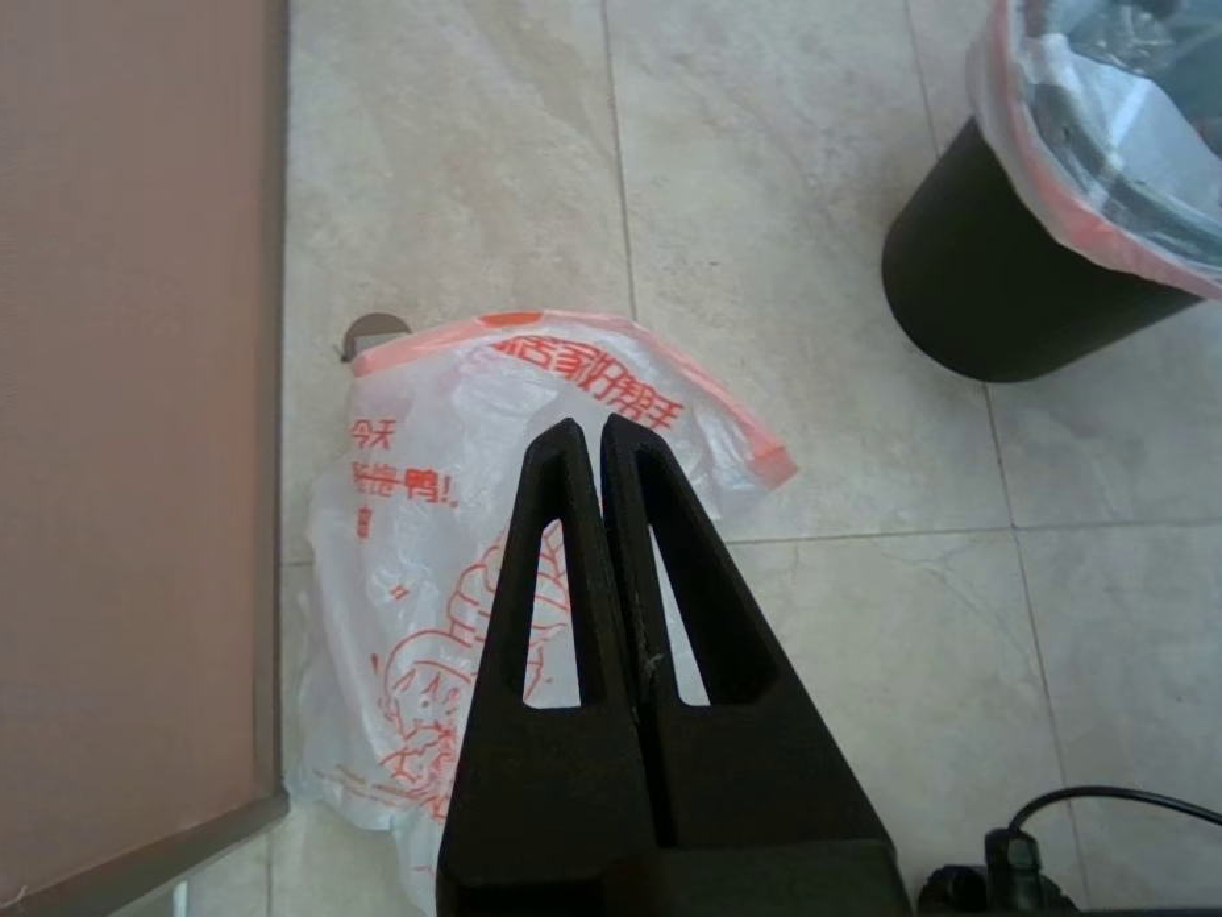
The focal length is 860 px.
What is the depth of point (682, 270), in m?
0.761
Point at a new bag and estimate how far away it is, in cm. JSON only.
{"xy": [432, 526], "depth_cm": 48.4}
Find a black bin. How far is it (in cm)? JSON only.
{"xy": [998, 291], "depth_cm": 65.4}
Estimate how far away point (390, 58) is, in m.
0.795
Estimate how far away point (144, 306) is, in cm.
46.2
